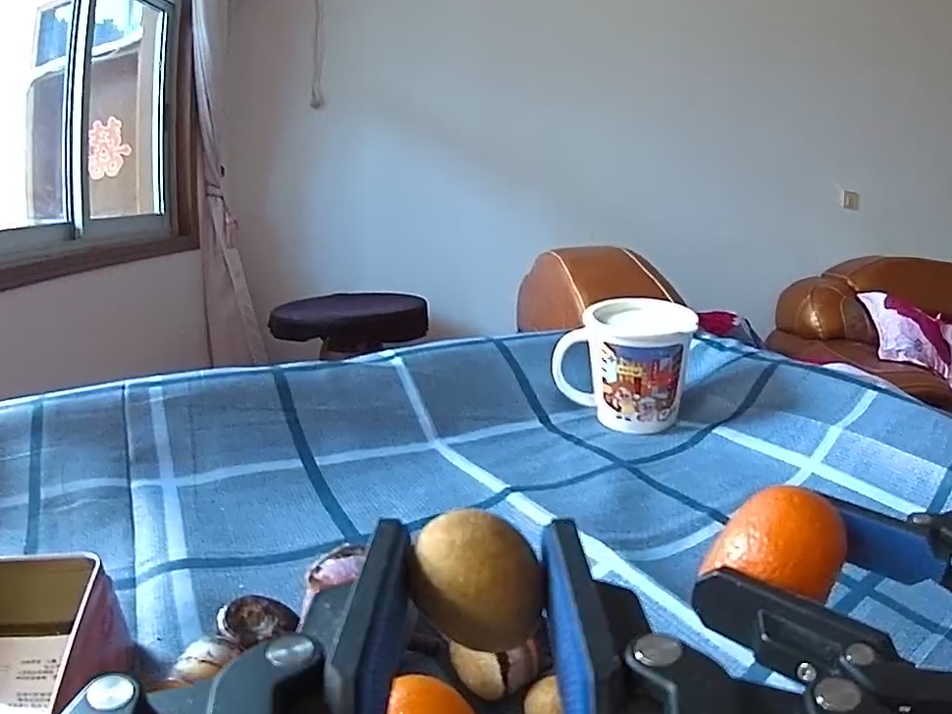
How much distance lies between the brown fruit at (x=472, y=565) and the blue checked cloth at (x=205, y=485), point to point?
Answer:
Roughly 33.0 cm in a straight line.
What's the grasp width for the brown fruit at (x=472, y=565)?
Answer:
Something like 2.8 cm.
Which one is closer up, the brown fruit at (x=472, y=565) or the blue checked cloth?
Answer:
The brown fruit is in front.
